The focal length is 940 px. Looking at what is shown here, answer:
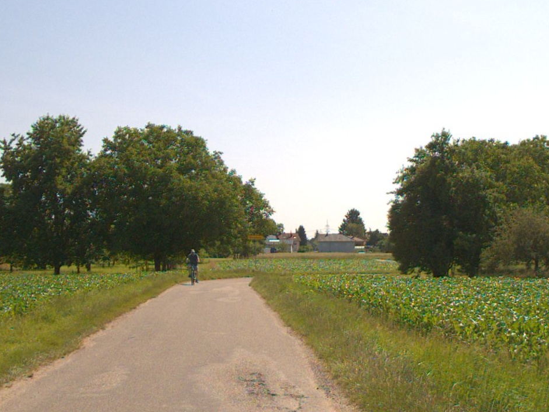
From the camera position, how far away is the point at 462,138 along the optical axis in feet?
235

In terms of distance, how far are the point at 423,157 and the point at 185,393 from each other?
6198 cm

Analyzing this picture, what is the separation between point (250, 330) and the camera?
1780 cm

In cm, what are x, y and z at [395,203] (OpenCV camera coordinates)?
(895, -13, 6950)

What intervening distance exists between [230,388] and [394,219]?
57.2 m

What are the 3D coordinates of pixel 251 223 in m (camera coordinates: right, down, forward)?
(-1.98, 1.39, 79.30)

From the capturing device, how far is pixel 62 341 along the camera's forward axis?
50.7 ft

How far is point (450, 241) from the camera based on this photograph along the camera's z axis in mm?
65661

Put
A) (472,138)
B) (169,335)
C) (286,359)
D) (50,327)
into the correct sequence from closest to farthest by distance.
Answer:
1. (286,359)
2. (169,335)
3. (50,327)
4. (472,138)

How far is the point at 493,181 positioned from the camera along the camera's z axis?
67906 millimetres

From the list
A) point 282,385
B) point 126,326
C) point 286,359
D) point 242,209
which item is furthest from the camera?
point 242,209

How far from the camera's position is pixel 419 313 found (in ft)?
66.7

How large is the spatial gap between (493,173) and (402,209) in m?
8.83

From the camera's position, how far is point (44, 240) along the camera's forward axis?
79.1 meters

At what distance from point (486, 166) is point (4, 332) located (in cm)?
5767

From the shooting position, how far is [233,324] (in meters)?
19.3

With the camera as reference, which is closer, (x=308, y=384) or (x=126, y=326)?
(x=308, y=384)

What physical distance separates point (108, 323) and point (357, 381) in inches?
424

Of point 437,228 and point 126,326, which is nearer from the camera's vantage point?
point 126,326

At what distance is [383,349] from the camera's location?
12.4m

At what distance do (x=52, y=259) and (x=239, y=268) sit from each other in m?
17.6

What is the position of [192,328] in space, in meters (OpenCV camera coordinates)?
(-1.54, 2.22, 17.76)

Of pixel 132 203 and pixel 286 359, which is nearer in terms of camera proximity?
pixel 286 359
